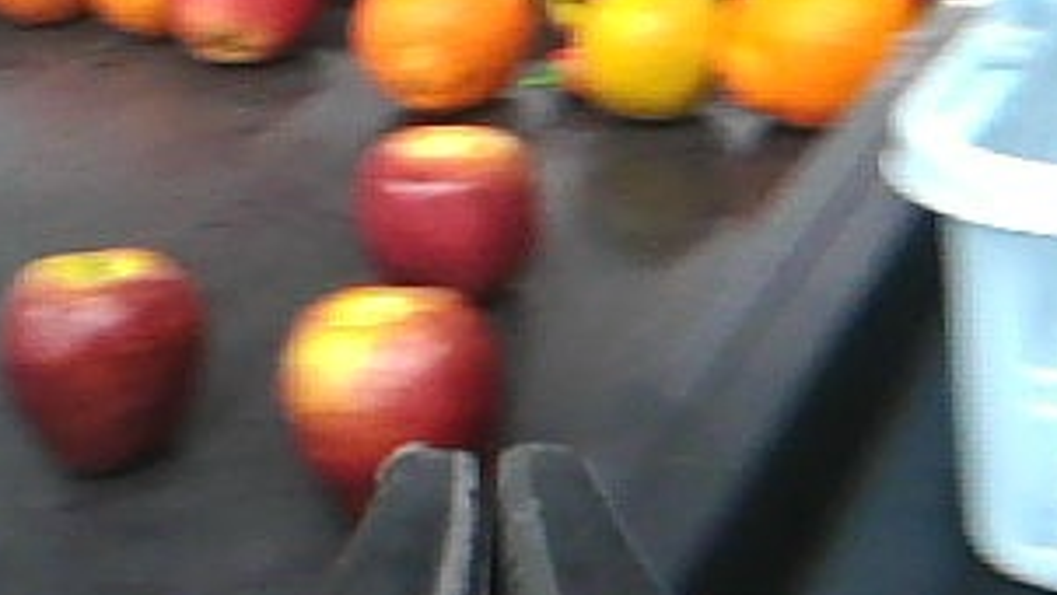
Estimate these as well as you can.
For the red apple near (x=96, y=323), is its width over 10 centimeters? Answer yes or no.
no
